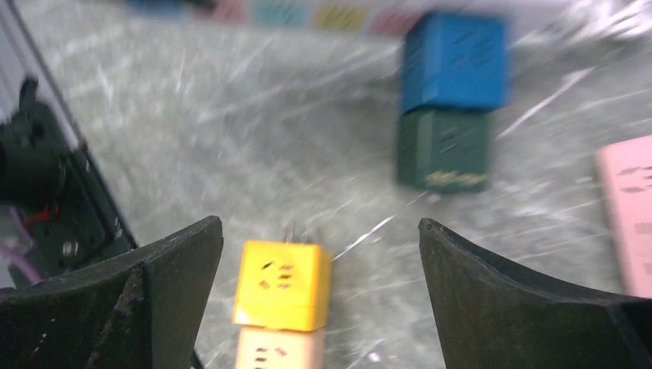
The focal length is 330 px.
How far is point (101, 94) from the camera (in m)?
0.372
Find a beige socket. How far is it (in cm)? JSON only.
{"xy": [270, 349], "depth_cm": 23.4}
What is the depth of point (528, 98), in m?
0.292
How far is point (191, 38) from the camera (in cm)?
36.4
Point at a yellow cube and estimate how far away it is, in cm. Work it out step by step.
Position in the image: (284, 284)
Endpoints: (279, 329), (286, 243)
Size in the image = sqrt((286 - 279)^2 + (329 - 243)^2) = 86 px
Actual size ≈ 5.9 cm
Depth = focal length * actual size / size in the image = 330 * 5.9 / 86 = 22.6 cm
